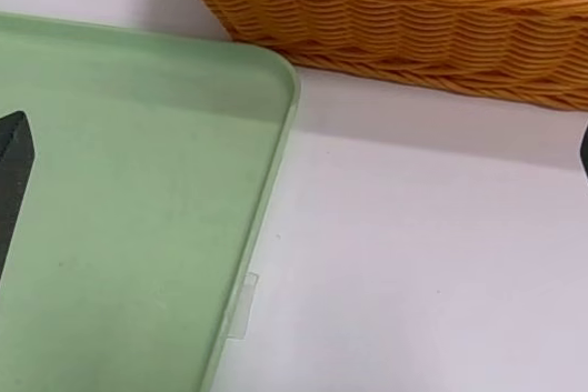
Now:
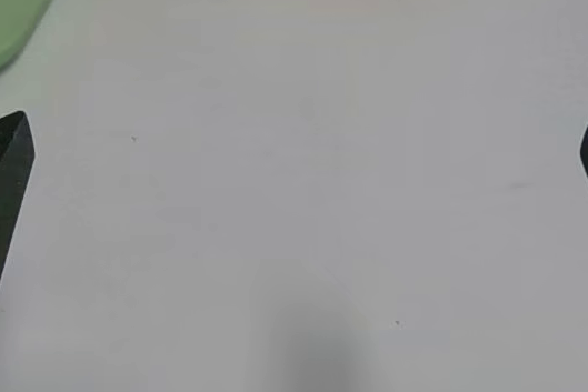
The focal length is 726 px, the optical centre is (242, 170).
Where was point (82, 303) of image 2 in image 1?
out of view
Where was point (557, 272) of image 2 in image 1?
out of view
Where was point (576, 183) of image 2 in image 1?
out of view
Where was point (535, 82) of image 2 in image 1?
out of view
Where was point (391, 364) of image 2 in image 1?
out of view
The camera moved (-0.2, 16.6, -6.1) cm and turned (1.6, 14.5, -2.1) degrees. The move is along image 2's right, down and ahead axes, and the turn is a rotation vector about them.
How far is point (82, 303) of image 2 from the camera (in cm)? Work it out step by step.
In image 1: out of view, so can't triangulate
Depth by eye ≈ 20.7 cm
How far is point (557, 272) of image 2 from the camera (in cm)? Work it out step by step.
In image 1: out of view, so can't triangulate
Depth by eye ≈ 24.8 cm
